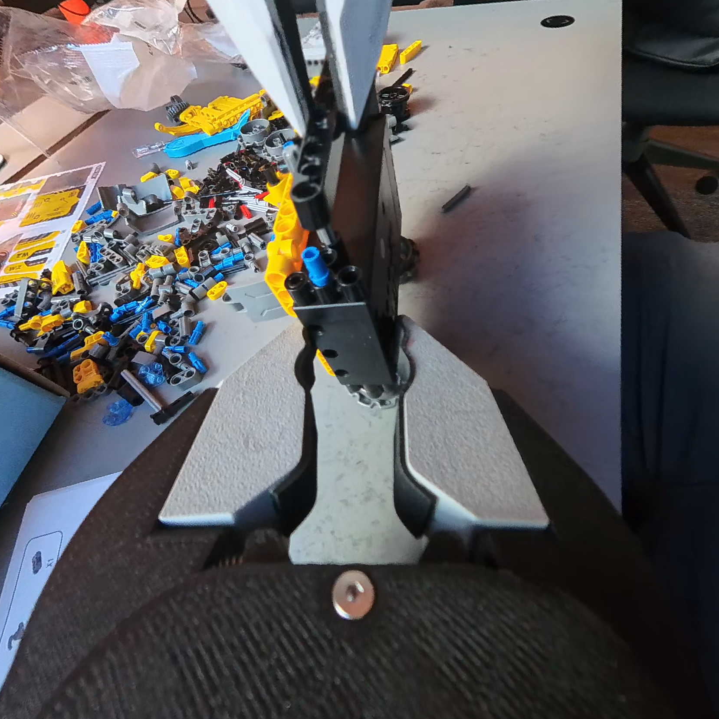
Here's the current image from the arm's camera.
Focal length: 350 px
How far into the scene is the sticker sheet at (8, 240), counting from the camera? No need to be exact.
12 inches
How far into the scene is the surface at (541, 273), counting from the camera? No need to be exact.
8 inches
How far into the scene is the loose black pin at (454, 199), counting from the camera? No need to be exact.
10 inches
